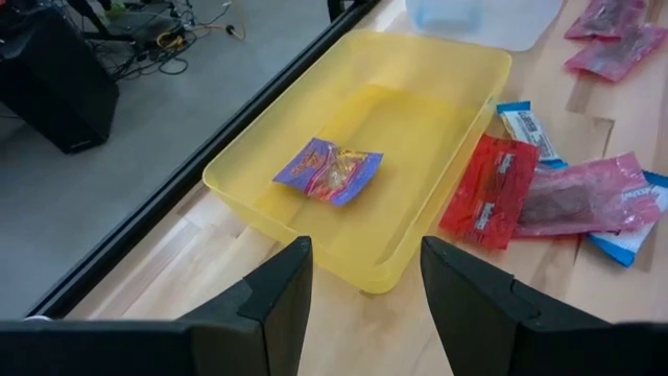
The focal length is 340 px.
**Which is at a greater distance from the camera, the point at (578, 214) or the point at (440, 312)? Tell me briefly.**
The point at (578, 214), I'd say.

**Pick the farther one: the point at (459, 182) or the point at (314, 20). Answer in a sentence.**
The point at (314, 20) is farther.

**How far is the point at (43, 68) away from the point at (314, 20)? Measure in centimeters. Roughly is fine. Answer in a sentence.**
It's about 162 centimetres.

